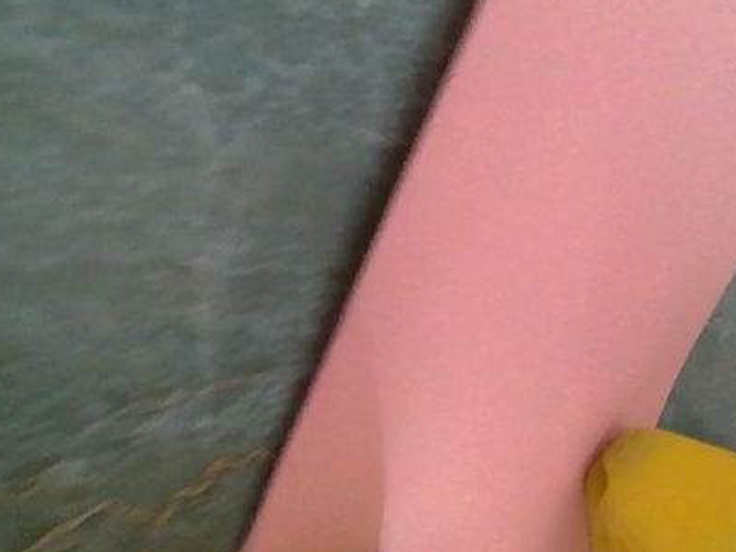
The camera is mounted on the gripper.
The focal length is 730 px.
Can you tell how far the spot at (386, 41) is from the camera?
7.3 cm
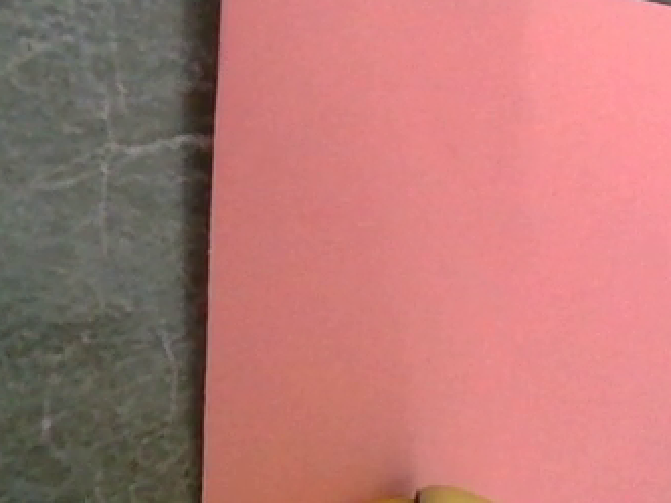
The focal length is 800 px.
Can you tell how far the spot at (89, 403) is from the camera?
7.1 cm
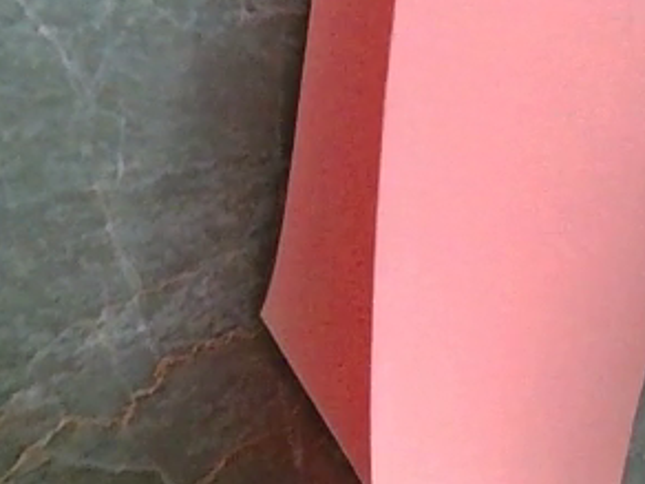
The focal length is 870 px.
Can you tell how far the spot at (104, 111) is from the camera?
8.0 cm
